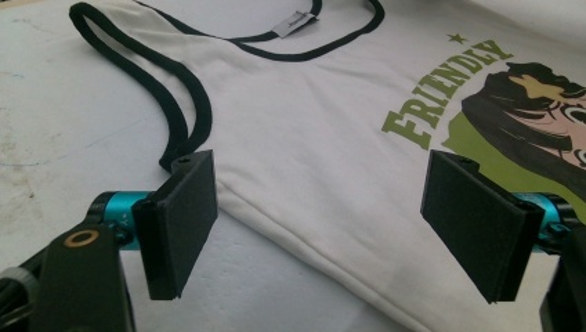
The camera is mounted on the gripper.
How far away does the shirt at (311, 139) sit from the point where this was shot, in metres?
Roughly 0.172 m.
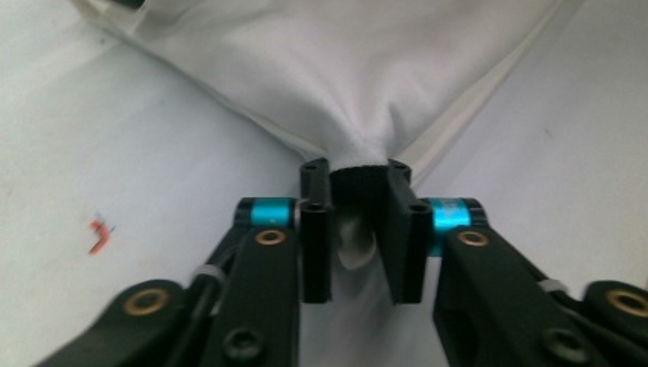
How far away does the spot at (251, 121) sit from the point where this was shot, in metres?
Roughly 0.122 m.
